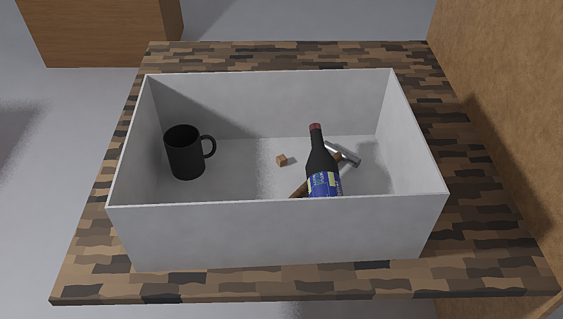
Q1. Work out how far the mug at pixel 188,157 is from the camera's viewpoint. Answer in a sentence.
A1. Its depth is about 38 in.

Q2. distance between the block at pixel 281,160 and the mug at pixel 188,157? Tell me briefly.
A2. About 9 in apart.

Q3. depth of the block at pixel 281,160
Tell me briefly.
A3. Close to 41 in.

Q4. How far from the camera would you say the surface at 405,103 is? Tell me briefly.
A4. 35 in from the camera.

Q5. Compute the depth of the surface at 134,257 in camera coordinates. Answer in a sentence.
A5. That's 31 in.

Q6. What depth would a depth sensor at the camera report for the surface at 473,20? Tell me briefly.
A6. Around 46 in.

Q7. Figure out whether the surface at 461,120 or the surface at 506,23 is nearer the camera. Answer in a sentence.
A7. The surface at 506,23 is closer.

